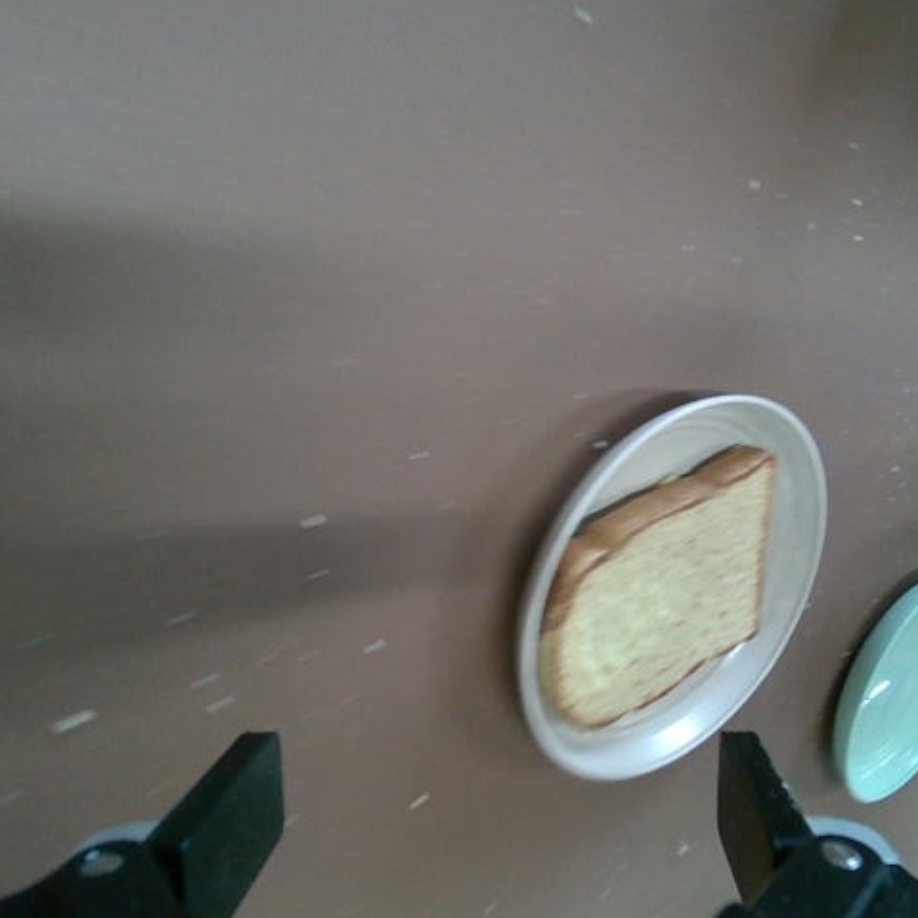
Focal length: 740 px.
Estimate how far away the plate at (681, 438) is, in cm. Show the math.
Real size ≈ 19.9 cm
Edges: (566, 769), (770, 401)
Size in pixels = √((770 - 566)² + (769 - 401)²) = 421 px
Distance = focal length × real size / size in pixels = 740 × 19.9 / 421 = 35.0 cm
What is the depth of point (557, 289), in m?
0.287
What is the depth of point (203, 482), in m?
0.231
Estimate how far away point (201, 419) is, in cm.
22.5
